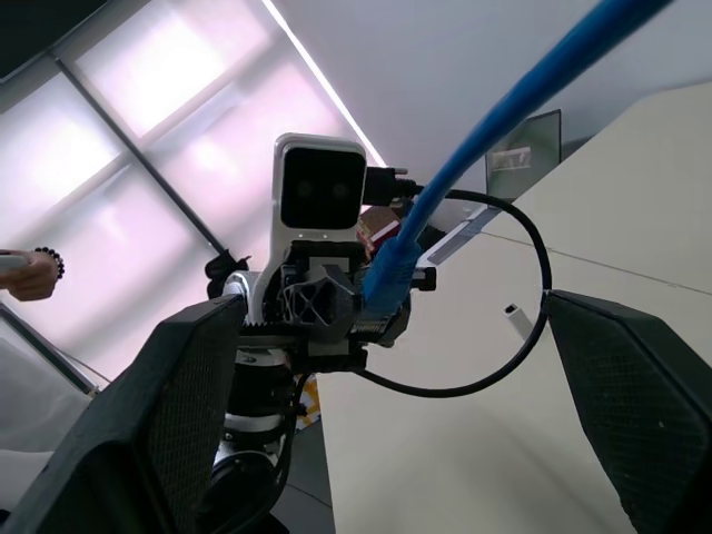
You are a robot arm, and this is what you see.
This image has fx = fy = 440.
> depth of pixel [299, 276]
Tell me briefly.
Pixel [299, 276] sits 8 inches from the camera.
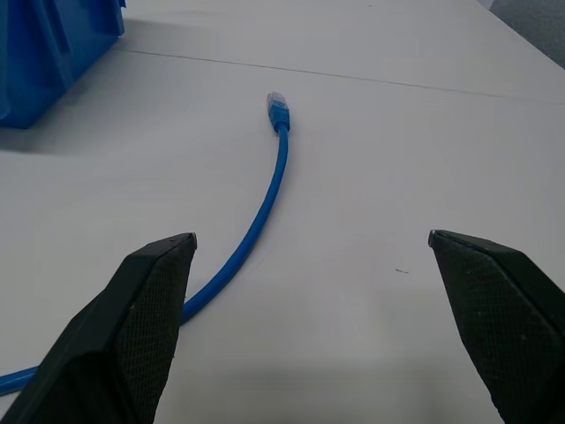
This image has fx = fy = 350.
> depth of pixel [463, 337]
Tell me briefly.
Pixel [463, 337] sits 3 inches from the camera.
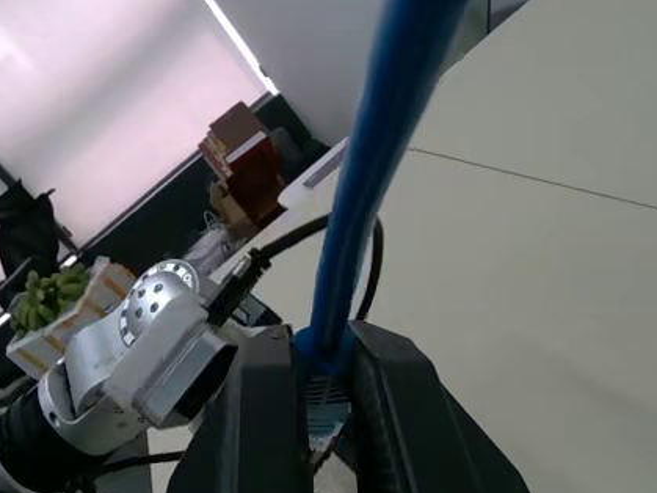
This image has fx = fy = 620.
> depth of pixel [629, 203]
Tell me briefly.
Pixel [629, 203] sits 17 inches from the camera.
